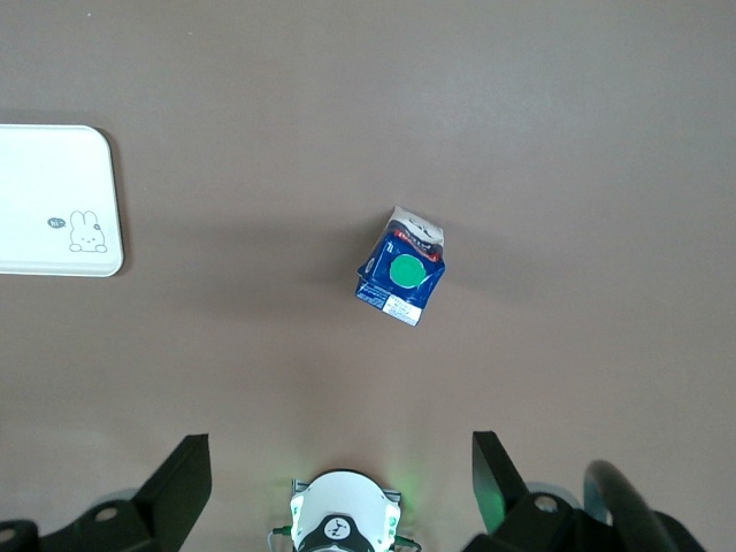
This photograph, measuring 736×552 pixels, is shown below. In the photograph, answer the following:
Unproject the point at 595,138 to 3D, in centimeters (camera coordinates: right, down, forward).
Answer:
(29.8, -18.5, 58.6)

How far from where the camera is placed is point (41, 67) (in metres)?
0.61

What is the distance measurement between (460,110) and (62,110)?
1.827 feet

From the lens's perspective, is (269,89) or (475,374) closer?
(269,89)

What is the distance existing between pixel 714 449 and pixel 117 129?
3.351 feet

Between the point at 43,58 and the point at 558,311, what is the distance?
80.8cm

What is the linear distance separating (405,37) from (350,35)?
0.235 feet

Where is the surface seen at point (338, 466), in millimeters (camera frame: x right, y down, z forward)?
(-54, 319, 750)

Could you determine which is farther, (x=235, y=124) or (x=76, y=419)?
(x=76, y=419)

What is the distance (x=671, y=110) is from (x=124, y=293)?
82.0 centimetres

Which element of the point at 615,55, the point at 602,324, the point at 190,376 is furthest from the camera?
the point at 190,376

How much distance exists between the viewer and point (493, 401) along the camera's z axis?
27.49 inches

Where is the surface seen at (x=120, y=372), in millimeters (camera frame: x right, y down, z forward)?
(-415, 156, 731)

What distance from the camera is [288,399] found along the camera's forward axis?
72.2cm

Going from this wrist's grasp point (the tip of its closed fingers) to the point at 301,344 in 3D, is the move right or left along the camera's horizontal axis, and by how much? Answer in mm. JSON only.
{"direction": "left", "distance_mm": 96}

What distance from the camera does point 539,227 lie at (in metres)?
0.62

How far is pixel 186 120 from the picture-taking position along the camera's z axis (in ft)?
2.02

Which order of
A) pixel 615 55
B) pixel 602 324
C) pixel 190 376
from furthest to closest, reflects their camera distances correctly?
pixel 190 376
pixel 602 324
pixel 615 55

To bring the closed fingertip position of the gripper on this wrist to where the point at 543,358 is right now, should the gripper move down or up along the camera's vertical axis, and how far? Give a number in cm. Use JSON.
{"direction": "down", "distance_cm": 6.2}

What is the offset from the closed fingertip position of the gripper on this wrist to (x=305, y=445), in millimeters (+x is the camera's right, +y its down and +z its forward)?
(-99, 222, 580)

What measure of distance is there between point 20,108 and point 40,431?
0.54 meters

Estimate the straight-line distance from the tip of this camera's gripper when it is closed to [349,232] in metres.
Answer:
0.50

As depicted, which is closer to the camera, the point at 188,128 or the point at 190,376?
the point at 188,128

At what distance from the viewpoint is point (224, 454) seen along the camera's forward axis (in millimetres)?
760

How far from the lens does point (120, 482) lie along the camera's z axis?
792mm

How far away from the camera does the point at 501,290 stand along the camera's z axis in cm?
65.0

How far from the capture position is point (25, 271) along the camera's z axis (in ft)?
2.26
